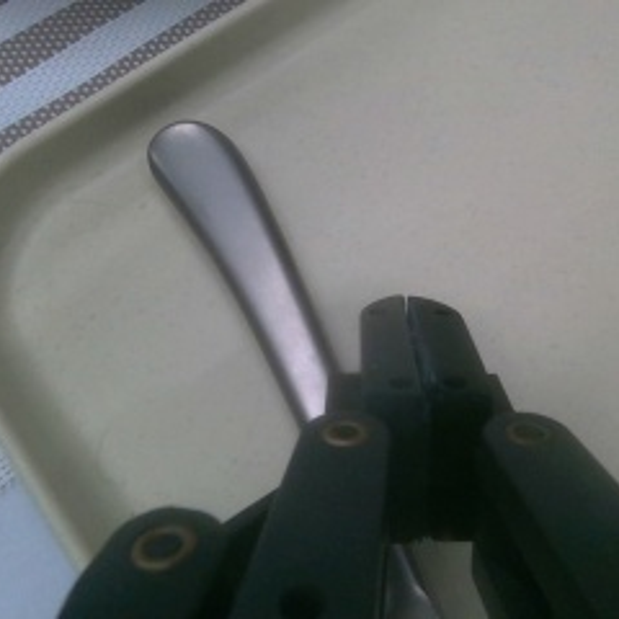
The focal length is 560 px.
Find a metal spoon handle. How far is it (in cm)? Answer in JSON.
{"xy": [235, 243], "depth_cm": 12.0}
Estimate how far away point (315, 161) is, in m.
0.128
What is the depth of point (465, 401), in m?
0.077
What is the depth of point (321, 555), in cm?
5.2
